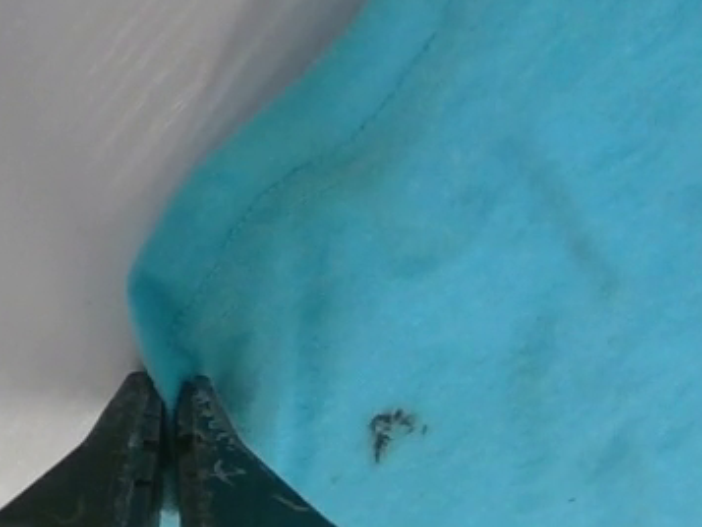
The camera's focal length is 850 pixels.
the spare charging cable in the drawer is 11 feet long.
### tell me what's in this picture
a dark two-jawed gripper is pinching the stitched edge of a blue cloth with a small dark mark on it, over a pale grey surface.

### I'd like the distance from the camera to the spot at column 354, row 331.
It's roughly 153 mm from the lens.

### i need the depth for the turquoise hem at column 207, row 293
I'd estimate 141 mm.

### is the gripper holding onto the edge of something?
yes, its two jaws are pinching the edge of the fabric.

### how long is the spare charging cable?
the spare charging cable is 11 feet long.

